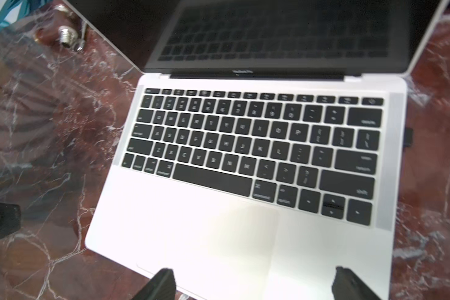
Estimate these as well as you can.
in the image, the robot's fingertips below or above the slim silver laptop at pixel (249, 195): Below
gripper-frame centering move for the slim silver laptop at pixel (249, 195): Left 0.005 m and down 0.025 m
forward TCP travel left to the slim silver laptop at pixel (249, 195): 0.098 m
